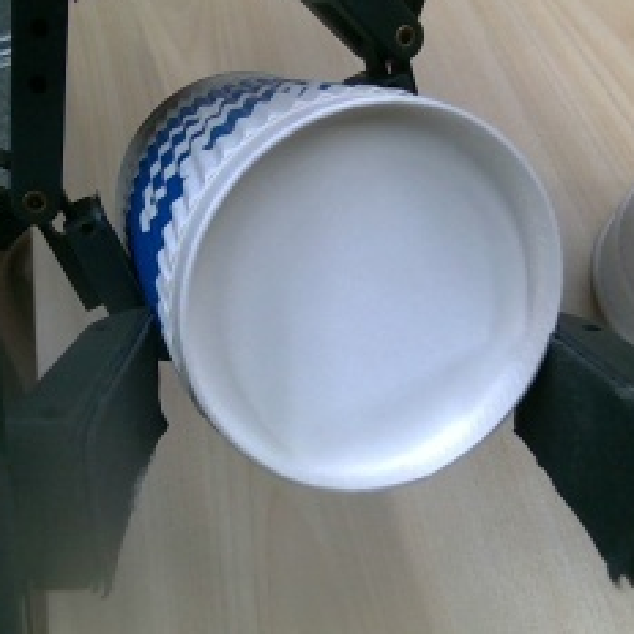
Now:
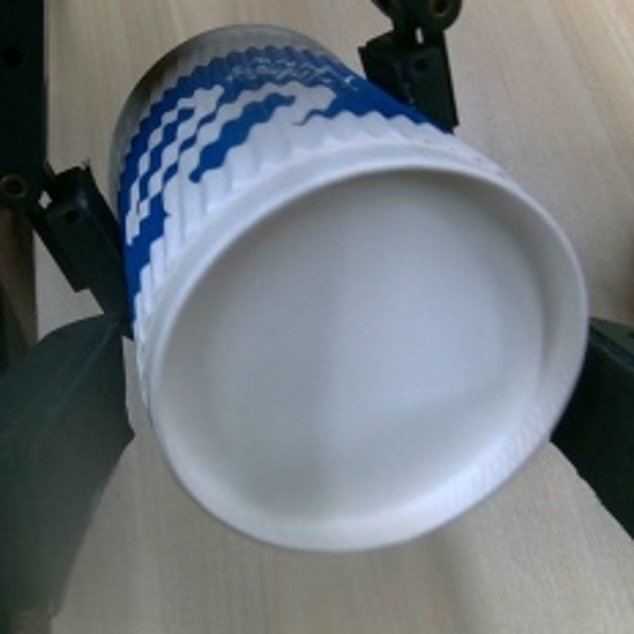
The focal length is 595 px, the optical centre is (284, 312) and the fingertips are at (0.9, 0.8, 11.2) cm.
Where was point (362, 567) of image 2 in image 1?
[353, 585]
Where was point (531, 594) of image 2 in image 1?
[514, 600]
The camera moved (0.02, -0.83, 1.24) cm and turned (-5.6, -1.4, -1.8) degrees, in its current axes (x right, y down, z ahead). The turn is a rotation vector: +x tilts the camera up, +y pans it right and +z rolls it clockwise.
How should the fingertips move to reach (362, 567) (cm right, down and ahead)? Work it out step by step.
Match in image 1: (353, 585)
Lens distortion: small
Corrected for the turn = (353, 585) rotated by (5.6, 1.4, 1.8) degrees = (357, 520)
Shift in y = 520 - 567 = -47 px
Pixels from centre = 520 - 312 = 208 px
Depth = (focal length * move down - pixels from centre * move ahead) / shift = (595 * (-0.83) - 208 * 1.24) / (-47) = (-493.85 - 257.92) / (-47) = -751.77 / (-47) = 16.0 cm
Right of the camera = (x - centre x) * depth / focal length = (362 - 284) * 16.0 / 595 = 2.1 cm
Down from the camera = (y - centre y) * depth / focal length = (567 - 312) * 16.0 / 595 = 6.9 cm
From the fingertips = (right, down, depth) - fingertips = (2.1, 6.9, 16.0) - (0.9, 0.8, 11.2) = (1.2, 6.1, 4.8) cm
If I closed now, would that point be between the fingertips? no
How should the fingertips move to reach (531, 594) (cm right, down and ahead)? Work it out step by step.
Match in image 1: (514, 600)
Lens distortion: small
Corrected for the turn = (514, 600) rotated by (5.6, 1.4, 1.8) degrees = (513, 540)
Shift in y = 540 - 594 = -54 px
Pixels from centre = 540 - 312 = 228 px
Depth = (focal length * move down - pixels from centre * move ahead) / shift = (595 * (-0.83) - 228 * 1.24) / (-54) = (-493.85 - 282.72) / (-54) = -776.57 / (-54) = 14.4 cm
Right of the camera = (x - centre x) * depth / focal length = (531 - 284) * 14.4 / 595 = 6.0 cm
Down from the camera = (y - centre y) * depth / focal length = (594 - 312) * 14.4 / 595 = 6.8 cm
From the fingertips = (right, down, depth) - fingertips = (6.0, 6.8, 14.4) - (0.9, 0.8, 11.2) = (5.1, 6.0, 3.2) cm
If I closed now, would that point be between the fingertips? no
